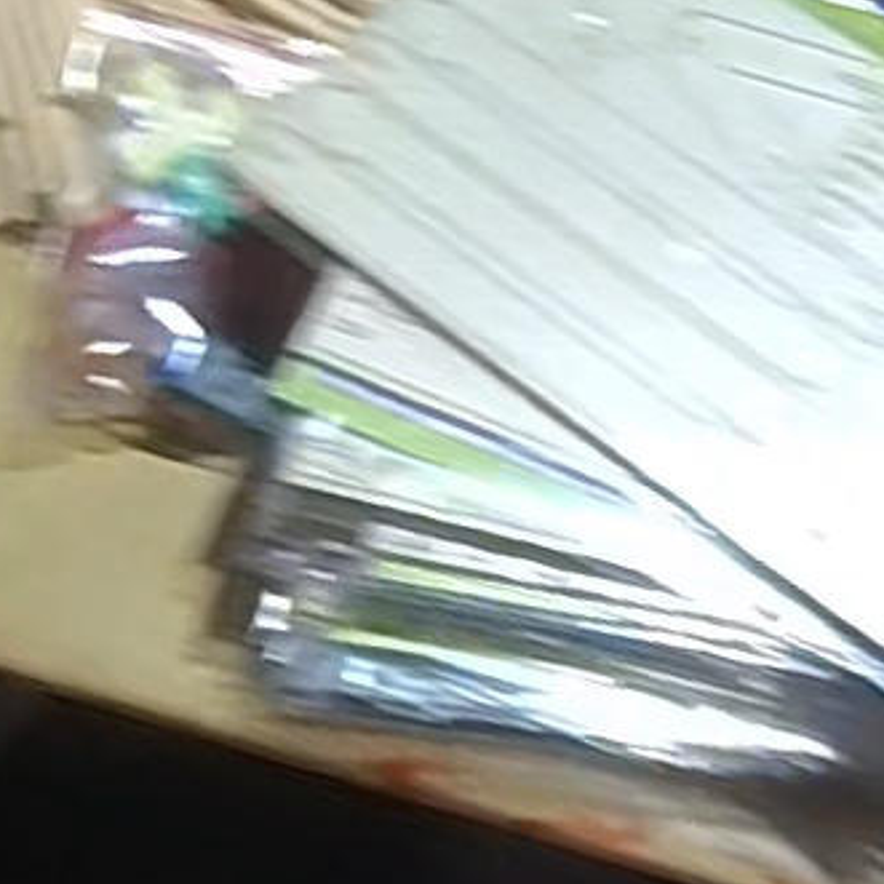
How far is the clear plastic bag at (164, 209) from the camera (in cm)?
39.0
